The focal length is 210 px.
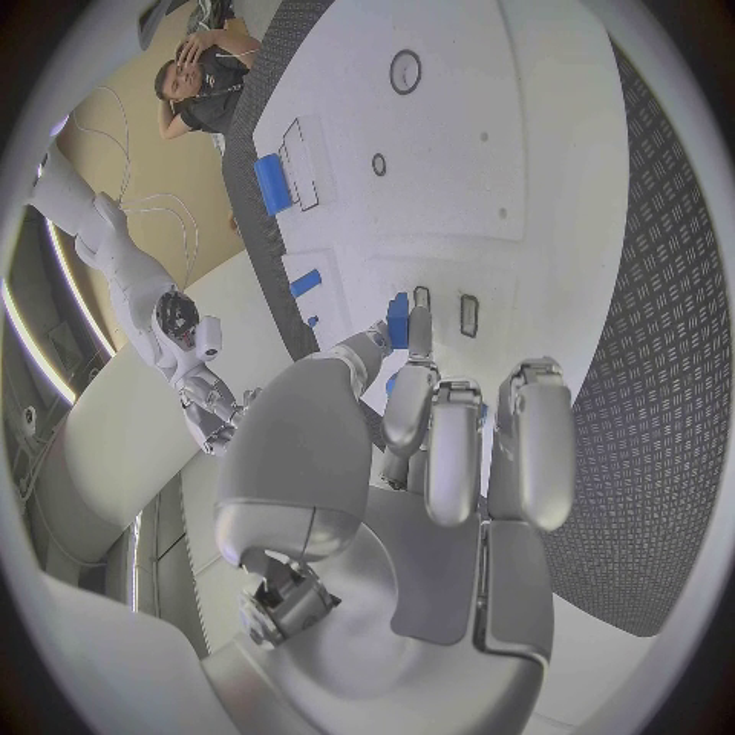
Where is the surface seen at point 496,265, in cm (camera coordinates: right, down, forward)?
(6.7, -4.6, 9.4)

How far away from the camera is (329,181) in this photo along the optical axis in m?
0.150

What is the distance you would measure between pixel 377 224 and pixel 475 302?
0.084 m

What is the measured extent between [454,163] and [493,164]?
0.068 ft

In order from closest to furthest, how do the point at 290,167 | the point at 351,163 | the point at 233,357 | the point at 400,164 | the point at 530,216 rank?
1. the point at 530,216
2. the point at 400,164
3. the point at 351,163
4. the point at 290,167
5. the point at 233,357

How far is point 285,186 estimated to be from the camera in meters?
0.197

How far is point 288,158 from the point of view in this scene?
155 millimetres

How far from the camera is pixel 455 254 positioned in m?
0.109

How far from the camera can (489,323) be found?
113 mm

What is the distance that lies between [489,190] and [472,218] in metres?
0.015

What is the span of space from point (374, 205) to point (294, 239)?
173mm

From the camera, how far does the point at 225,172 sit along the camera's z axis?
36.1cm

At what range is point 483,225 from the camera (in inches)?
3.40

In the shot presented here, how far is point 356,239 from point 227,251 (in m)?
1.435

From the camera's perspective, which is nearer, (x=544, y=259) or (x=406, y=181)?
(x=544, y=259)

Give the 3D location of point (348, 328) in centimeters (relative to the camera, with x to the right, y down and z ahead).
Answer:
(-2.8, -4.3, 25.3)

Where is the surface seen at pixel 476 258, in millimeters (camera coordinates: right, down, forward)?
(59, -51, 101)

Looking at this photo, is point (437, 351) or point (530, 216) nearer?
point (530, 216)

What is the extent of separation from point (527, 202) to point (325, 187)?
0.506 ft

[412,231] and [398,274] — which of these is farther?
[398,274]

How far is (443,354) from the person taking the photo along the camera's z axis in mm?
156

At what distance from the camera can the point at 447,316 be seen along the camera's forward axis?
134mm

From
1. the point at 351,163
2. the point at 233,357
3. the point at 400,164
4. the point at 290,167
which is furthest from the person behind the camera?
the point at 233,357
